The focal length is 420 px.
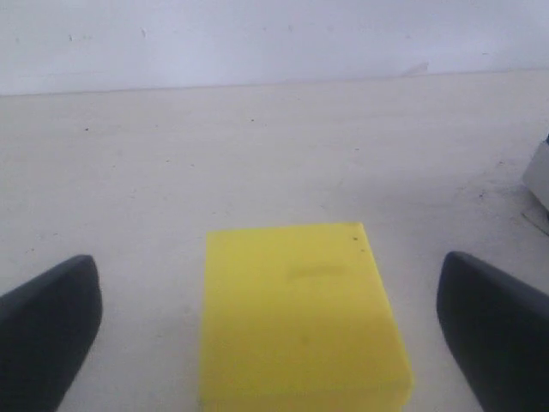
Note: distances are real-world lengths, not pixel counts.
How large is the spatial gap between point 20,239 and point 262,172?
146mm

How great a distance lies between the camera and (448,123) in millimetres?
323

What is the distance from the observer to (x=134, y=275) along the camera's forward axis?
0.724 ft

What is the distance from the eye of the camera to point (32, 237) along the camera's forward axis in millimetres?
240

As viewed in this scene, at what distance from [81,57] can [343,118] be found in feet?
0.69

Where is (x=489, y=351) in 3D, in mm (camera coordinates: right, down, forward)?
(49, 37, 96)

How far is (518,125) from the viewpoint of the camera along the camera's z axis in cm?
32.0

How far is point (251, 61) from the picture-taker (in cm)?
35.0

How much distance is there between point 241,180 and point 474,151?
0.16 meters

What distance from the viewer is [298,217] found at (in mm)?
250

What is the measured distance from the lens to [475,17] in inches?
13.53

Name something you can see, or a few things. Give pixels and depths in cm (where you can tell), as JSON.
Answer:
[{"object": "yellow cube", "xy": [296, 313]}, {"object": "cutter", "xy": [540, 176], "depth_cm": 24.8}]

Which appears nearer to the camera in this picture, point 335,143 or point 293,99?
point 335,143

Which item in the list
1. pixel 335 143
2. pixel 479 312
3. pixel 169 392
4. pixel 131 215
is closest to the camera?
pixel 479 312

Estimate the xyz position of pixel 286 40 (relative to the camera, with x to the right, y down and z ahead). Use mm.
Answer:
(11, -117, 340)

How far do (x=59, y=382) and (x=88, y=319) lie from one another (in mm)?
17

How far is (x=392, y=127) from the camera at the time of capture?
319mm

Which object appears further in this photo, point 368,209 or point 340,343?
point 368,209
